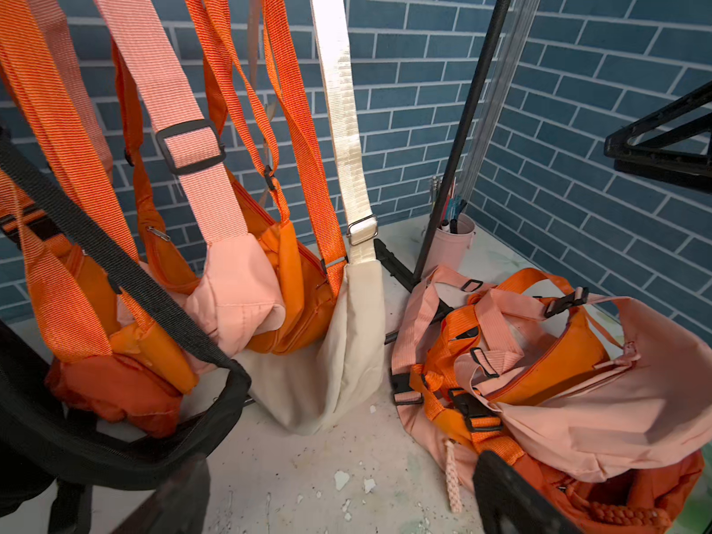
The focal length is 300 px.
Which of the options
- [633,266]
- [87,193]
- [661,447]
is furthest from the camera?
[633,266]

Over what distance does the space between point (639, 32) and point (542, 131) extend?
0.629 feet

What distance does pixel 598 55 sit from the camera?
1.997ft

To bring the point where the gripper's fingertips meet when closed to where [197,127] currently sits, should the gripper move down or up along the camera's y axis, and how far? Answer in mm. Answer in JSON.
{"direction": "up", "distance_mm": 154}

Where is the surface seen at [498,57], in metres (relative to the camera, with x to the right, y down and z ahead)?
(0.326, -0.451, 0.739)

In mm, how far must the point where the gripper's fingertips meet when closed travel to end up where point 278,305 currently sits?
210

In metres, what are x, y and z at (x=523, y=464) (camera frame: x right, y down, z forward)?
(0.177, 0.197, 0.314)

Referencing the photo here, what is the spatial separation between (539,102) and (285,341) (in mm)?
734

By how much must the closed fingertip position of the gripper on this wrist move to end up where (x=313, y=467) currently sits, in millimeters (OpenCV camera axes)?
(-49, 181, 269)

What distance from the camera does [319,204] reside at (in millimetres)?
300

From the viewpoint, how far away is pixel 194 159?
226 millimetres

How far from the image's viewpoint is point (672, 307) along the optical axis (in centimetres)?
59.8

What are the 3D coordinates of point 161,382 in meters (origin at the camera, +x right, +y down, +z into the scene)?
(-0.206, 0.115, 0.299)

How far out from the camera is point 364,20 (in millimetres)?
553

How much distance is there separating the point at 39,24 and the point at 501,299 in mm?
642

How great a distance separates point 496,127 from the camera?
0.81 m

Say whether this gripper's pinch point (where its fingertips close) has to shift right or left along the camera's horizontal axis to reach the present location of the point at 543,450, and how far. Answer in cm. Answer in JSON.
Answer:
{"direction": "right", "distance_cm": 20.4}

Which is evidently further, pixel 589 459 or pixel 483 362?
pixel 483 362

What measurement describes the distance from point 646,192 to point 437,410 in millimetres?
575

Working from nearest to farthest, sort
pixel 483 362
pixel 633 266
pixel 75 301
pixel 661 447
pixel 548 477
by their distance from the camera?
pixel 75 301 < pixel 661 447 < pixel 548 477 < pixel 483 362 < pixel 633 266

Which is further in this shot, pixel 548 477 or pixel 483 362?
pixel 483 362

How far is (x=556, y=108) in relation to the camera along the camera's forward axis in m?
0.69

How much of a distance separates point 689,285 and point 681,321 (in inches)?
2.74

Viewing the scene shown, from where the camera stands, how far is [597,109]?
2.058ft

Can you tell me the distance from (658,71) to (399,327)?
0.59 metres

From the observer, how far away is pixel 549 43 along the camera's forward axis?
67.1 centimetres
